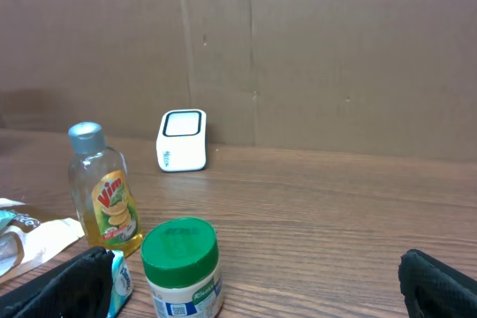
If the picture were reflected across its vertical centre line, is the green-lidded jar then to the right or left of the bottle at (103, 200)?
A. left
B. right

A. left

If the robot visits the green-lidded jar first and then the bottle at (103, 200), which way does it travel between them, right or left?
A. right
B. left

B. left

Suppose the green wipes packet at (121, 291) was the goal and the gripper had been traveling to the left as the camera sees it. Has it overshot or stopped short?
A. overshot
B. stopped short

B. stopped short

